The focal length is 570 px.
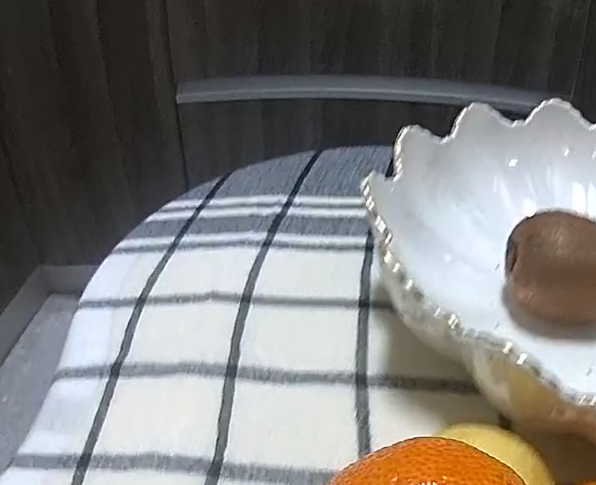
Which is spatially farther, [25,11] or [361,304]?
[25,11]

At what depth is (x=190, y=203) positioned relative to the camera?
0.411 meters

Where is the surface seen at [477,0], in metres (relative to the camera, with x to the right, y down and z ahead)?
(0.219, -0.344, 0.709)

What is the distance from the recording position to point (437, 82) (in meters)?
0.788

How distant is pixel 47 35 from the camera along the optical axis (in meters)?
0.848

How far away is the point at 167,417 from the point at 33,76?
856 millimetres

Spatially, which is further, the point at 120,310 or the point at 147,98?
the point at 147,98

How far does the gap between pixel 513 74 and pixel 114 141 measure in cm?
63.6

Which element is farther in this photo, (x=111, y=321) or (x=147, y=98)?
(x=147, y=98)

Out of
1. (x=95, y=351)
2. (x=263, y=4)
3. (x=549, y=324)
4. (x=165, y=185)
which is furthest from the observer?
(x=165, y=185)

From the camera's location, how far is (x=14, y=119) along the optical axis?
94.2 centimetres

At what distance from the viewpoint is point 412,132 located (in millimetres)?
312

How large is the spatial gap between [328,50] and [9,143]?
0.604 metres

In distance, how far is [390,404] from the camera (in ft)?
0.776

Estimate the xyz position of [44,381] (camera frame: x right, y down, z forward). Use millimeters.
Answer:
(-480, 222, 969)

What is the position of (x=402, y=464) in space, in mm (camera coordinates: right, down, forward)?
(18, 39, 93)

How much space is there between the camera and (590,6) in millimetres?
667

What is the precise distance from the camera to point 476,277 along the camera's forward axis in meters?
0.294

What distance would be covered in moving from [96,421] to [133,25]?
0.734m

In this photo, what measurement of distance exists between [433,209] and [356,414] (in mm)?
127

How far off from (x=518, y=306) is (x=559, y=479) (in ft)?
0.336

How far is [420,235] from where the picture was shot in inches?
11.36

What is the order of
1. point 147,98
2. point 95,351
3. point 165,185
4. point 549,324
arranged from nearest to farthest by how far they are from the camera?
point 549,324 → point 95,351 → point 147,98 → point 165,185
